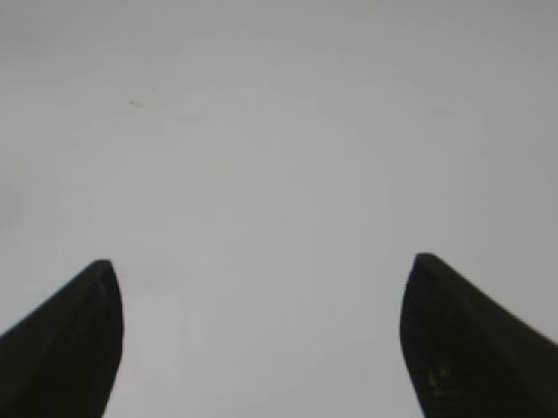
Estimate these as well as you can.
[request] Does the point at <532, 191> appear deeper in the image than the point at <299, 333>?
[A] No
[B] Yes
[reply] [B]
[request] Guess how far the point at <31, 298> is from the lens.
[A] 337 millimeters
[B] 72 millimeters
[C] 156 millimeters
[reply] [A]
[request] Work out which of the point at <234, 387> and the point at <215, 134> is closer to the camera.
[A] the point at <215, 134>
[B] the point at <234, 387>
[reply] [B]
[request] The point at <12, 318> — depth?
[A] 1539 millimeters
[B] 330 millimeters
[C] 551 millimeters
[D] 921 millimeters
[reply] [B]
[request] How far is the point at <272, 149> from where the picture was taken?
[A] 880 millimeters
[B] 418 millimeters
[C] 198 millimeters
[reply] [B]
